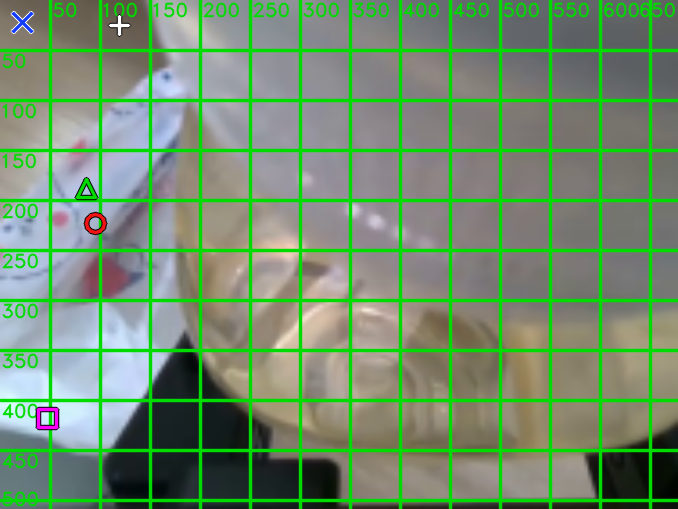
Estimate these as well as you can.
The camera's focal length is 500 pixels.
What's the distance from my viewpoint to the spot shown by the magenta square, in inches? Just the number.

11.0

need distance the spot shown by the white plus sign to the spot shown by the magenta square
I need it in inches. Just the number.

16.1

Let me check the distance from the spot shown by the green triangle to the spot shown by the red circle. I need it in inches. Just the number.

1.1

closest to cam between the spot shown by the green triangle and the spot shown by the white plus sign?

spot shown by the green triangle

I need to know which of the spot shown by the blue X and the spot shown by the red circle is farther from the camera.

spot shown by the blue X

